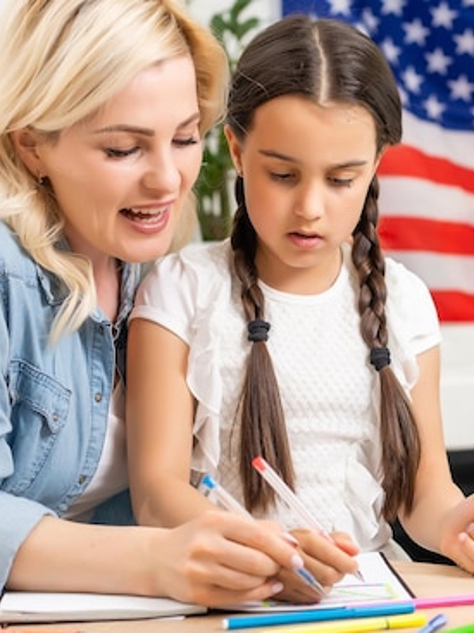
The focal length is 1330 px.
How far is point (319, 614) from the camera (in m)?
1.05
